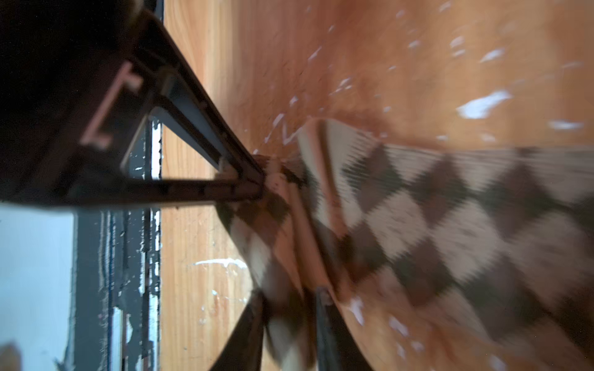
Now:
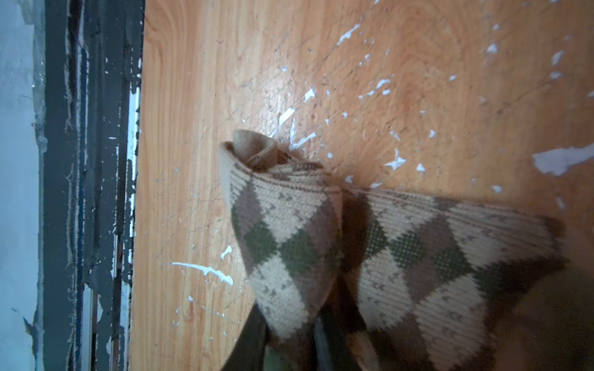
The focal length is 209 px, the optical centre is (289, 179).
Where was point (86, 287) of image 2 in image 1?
[116, 309]
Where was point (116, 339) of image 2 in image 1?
[145, 357]
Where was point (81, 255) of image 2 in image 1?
[111, 279]
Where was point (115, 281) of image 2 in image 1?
[143, 296]
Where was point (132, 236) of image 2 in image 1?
[158, 249]
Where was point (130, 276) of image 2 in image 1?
[157, 288]
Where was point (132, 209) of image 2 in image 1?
[157, 225]
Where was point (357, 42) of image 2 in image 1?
[322, 57]
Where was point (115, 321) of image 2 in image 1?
[144, 337]
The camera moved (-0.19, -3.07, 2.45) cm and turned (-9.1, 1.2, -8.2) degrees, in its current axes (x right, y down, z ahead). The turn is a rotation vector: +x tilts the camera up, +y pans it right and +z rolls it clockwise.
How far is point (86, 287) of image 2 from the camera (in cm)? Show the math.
In image 1: (116, 309)
Lens distortion: small, but non-square pixels can throw off triangulation
Depth ≈ 18.5 cm
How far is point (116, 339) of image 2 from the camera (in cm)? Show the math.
In image 1: (145, 357)
Lens distortion: small, but non-square pixels can throw off triangulation
Depth ≈ 17.7 cm
